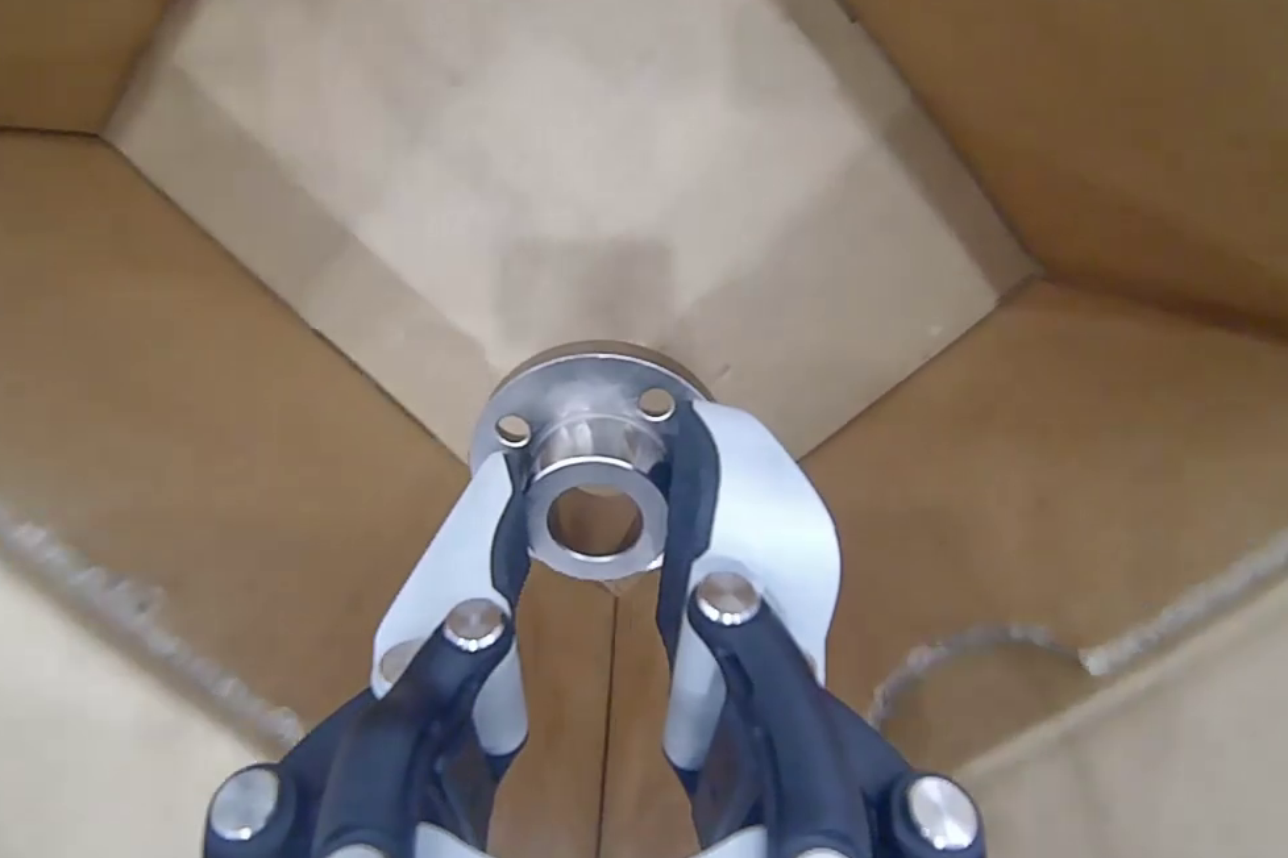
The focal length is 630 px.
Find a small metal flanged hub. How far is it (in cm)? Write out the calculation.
Location: (591, 412)
Edges: (549, 566), (608, 344)
Span in the image = sqrt((608 - 549)^2 + (566 - 344)^2) = 230 px
Real span ≈ 4.9 cm
Distance = focal length * real span / span in the image = 630 * 4.9 / 230 = 13.4 cm
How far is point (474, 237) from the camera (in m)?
0.240
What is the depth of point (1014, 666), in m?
0.132
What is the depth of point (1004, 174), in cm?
19.4
